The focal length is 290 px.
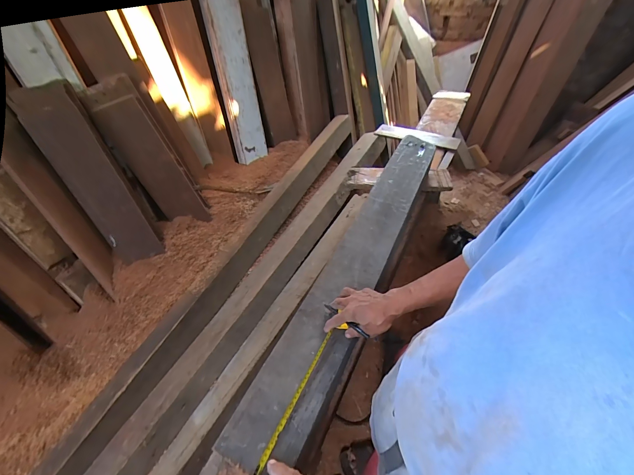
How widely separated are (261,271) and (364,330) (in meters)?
0.558

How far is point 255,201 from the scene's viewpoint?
3.977ft

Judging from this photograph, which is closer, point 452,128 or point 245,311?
point 245,311

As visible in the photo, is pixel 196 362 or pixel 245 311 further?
pixel 245 311

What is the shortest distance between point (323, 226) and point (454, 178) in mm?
1338

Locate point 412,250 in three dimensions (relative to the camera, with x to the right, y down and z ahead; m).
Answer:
(0.537, 0.073, 1.614)

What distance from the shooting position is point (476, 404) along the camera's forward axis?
27.6 centimetres

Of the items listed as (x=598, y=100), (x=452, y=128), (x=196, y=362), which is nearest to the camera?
(x=196, y=362)

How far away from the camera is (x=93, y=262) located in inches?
33.31

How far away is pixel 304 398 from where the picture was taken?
21.98 inches

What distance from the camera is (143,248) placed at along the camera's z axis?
0.936 meters

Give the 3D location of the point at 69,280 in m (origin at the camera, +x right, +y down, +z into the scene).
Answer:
(-0.750, 0.129, 0.870)

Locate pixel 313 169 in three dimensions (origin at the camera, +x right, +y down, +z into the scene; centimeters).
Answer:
(-1.6, -32.4, 136.4)

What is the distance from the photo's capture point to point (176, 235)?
100.0cm

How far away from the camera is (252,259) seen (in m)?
1.102

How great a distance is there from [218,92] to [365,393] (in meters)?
1.324

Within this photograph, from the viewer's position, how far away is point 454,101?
1.746 meters

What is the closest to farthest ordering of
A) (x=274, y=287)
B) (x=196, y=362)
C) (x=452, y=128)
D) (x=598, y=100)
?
1. (x=196, y=362)
2. (x=274, y=287)
3. (x=452, y=128)
4. (x=598, y=100)

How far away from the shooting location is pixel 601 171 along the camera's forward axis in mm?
217

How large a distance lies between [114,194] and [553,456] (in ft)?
3.431

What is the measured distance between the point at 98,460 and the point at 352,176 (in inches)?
45.37

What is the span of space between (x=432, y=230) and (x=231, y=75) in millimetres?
1398

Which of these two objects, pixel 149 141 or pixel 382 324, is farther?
pixel 149 141
